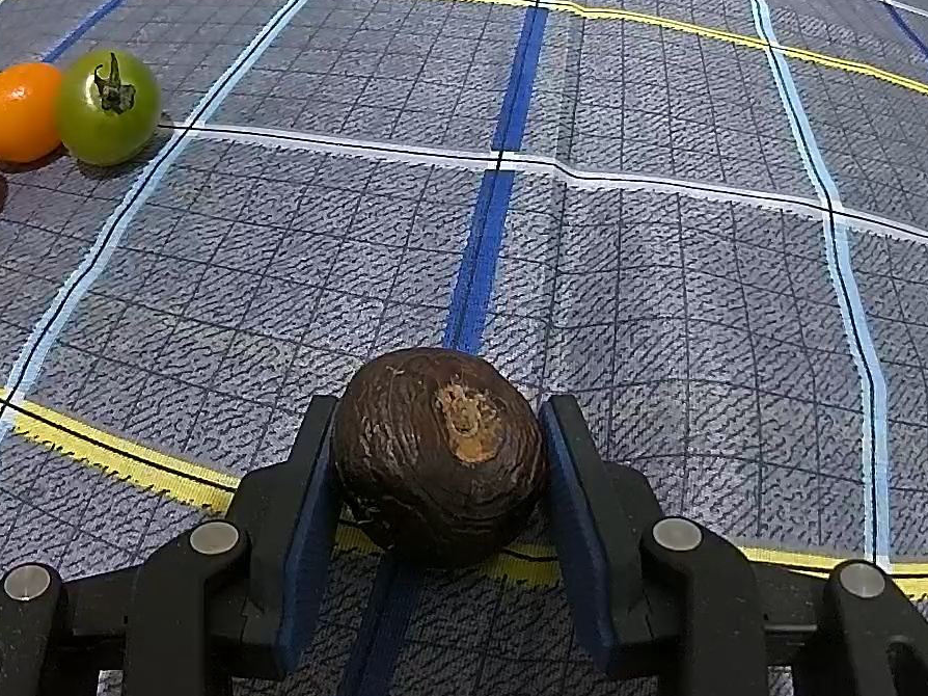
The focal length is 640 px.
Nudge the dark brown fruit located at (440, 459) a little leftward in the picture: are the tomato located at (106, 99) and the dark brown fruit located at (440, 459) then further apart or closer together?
closer together
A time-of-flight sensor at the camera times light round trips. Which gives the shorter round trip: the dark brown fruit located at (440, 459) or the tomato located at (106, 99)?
the dark brown fruit
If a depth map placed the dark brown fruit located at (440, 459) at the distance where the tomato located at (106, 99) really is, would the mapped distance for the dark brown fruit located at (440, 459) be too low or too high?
too high
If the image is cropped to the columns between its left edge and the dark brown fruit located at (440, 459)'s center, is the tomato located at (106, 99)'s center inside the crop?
yes
